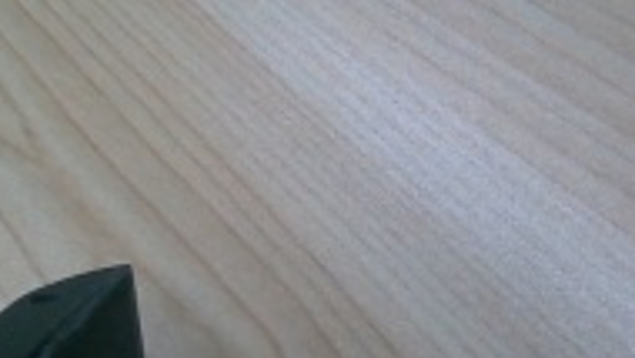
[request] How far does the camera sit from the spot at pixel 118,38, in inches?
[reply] About 6.6 in.
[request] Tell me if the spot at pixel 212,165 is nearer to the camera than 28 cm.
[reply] Yes.
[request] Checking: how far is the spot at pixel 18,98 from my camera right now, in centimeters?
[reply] About 16.5 cm.
